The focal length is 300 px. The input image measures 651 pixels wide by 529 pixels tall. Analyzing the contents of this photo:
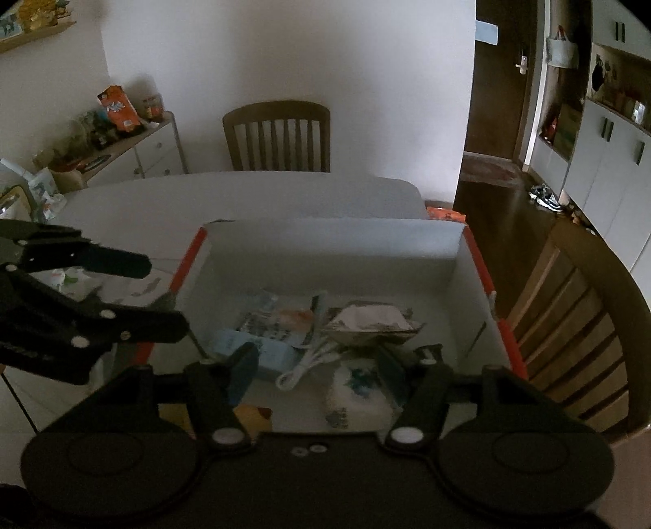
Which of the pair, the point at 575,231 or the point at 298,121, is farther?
the point at 298,121

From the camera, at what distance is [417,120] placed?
1.05 meters

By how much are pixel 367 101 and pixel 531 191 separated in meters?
1.76

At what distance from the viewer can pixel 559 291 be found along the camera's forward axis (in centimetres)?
49.0

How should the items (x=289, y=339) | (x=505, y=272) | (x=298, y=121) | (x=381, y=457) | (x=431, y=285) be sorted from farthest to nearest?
(x=505, y=272), (x=298, y=121), (x=431, y=285), (x=289, y=339), (x=381, y=457)

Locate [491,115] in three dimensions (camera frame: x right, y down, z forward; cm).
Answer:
(158.7, -150.8, 217.5)

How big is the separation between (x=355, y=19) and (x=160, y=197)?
91.9cm

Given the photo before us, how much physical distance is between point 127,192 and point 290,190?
45.4cm

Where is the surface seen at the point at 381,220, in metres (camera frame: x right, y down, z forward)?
(0.062, -0.058, 0.292)

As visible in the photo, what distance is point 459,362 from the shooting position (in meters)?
0.28

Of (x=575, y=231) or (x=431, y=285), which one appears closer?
(x=431, y=285)

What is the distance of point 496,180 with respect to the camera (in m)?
2.14

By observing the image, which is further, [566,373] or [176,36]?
[176,36]

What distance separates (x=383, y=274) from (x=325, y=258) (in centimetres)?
6.9

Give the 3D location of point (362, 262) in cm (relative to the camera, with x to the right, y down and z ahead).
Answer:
(4.7, -1.9, 32.8)

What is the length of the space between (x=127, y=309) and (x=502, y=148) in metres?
3.20

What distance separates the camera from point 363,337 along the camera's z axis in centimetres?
27.3

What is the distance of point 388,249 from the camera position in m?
0.31

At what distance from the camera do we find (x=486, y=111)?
2157 mm

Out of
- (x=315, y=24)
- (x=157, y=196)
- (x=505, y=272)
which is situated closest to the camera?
(x=157, y=196)

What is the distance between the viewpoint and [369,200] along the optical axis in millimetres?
522

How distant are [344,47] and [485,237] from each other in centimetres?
135.0

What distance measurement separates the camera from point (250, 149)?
121.2 centimetres
